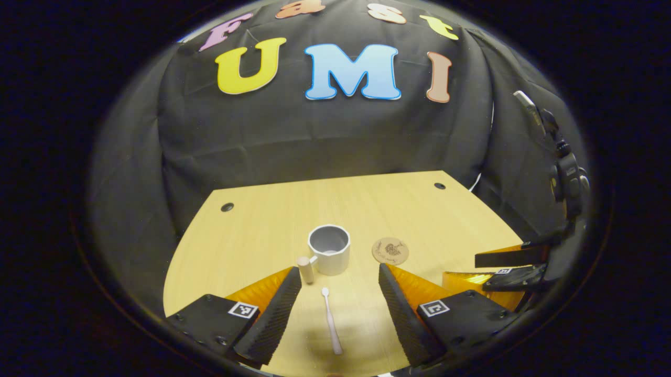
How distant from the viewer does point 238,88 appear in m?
0.519

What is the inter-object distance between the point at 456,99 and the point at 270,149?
3.136 ft

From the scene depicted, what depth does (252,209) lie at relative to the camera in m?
0.570

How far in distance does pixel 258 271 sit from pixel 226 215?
31.8cm

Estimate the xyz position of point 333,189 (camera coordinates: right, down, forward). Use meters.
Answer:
(-0.008, -0.013, 0.686)

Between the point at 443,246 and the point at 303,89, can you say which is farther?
the point at 303,89

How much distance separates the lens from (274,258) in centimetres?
37.9

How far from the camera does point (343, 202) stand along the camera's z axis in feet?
1.955

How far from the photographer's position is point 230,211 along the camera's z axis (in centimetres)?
55.9

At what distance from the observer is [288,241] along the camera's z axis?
43.5 cm

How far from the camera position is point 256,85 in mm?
529

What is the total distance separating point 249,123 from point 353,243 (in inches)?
28.42

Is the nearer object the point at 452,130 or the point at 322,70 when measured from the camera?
the point at 322,70

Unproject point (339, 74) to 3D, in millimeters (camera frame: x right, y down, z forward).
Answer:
(16, -573, 553)

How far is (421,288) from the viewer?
0.088 meters

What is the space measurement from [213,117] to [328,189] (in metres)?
0.729

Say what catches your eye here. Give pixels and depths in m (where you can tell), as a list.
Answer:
- wooden desktop (273, 220): 0.516 m
- grey cup (328, 249): 0.370 m
- white toothbrush (331, 321)
- round brown coaster (390, 251): 0.389 m

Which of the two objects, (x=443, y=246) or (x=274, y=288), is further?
(x=443, y=246)
